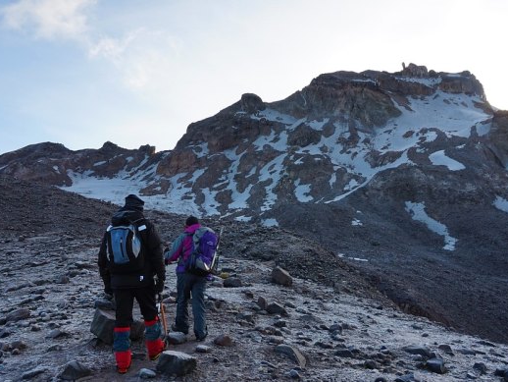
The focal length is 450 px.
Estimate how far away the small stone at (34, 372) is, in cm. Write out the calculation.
Edges: (20, 378), (47, 367)
True size ≈ 36.4 cm
Size in the image = sqrt((47 - 20)^2 + (378 - 367)^2) = 29 px
Distance from the camera = focal length * true size / size in the image = 450 * 36.4 / 29 = 564.8 cm
